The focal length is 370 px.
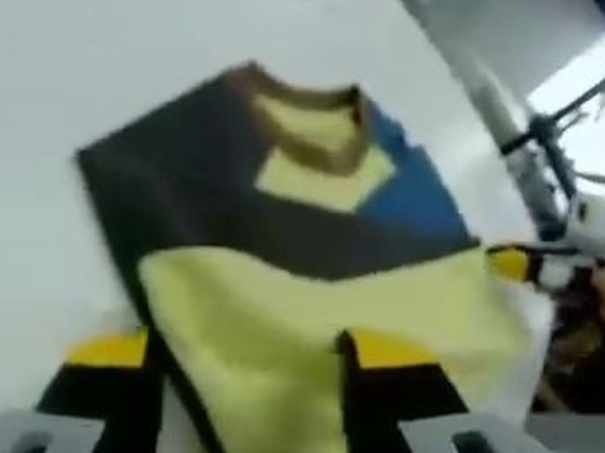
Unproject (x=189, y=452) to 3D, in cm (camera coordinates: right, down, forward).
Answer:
(-3.6, 8.3, 11.3)

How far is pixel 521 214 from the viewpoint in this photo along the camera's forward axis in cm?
68.8

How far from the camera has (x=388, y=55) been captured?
1.599 feet

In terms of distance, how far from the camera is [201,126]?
0.171 metres

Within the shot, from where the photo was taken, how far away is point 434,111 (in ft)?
1.696

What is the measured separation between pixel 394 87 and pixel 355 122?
18.6cm

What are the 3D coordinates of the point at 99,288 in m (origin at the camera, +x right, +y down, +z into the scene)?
(-0.069, 0.023, 0.115)

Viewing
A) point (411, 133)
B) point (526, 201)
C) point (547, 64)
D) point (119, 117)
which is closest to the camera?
point (119, 117)

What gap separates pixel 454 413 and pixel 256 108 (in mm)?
182

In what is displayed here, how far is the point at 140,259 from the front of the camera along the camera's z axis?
124mm

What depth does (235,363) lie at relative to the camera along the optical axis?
11.8 centimetres

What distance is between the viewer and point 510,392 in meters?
0.328

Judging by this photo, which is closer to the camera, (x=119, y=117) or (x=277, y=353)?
(x=277, y=353)

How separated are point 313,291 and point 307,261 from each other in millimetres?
23

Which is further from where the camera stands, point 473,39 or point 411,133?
point 473,39

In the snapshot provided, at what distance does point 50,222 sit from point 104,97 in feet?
0.222

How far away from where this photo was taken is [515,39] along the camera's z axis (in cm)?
349.6

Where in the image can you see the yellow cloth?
(321, 326)
